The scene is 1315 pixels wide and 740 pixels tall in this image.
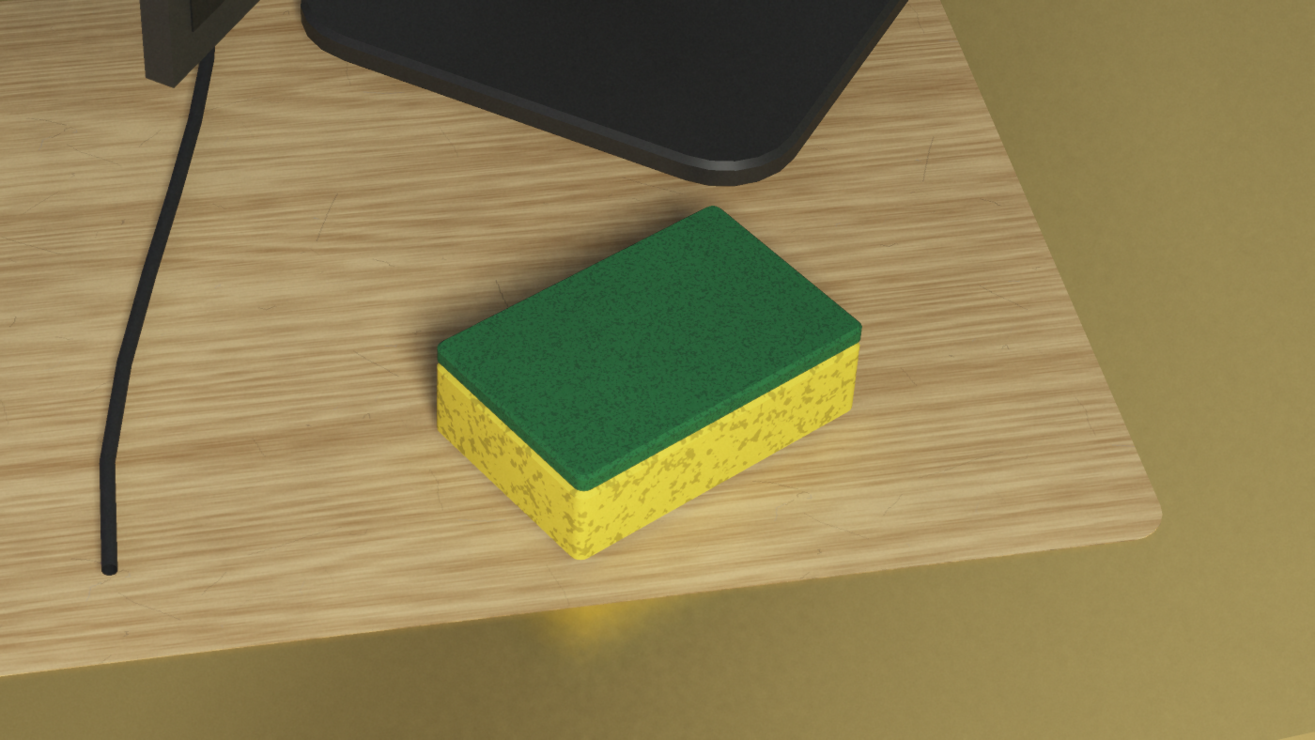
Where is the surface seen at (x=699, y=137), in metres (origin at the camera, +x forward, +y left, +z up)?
(0.979, -0.013, 0.071)

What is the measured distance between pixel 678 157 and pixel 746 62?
0.167 ft

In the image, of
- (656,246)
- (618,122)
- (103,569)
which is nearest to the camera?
(103,569)

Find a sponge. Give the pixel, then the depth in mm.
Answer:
(645,379), 868 mm

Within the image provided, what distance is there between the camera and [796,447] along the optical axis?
2.950 ft

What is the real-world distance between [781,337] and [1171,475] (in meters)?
0.117

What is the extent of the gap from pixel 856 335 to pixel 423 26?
0.670 feet

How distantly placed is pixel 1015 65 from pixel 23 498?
0.352 meters

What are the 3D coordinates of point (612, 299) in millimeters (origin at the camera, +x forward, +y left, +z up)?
(890, 12, 20)

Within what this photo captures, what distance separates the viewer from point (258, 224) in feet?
3.135

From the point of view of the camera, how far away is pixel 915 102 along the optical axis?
39.86 inches

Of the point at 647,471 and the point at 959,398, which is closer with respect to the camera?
the point at 647,471

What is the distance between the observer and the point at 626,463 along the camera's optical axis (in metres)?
0.848

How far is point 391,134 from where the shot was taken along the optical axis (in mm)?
989

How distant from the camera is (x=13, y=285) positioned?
931mm

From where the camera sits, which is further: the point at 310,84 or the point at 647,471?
the point at 310,84

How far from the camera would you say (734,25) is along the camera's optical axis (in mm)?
1020

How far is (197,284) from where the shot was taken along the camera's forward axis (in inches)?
36.83
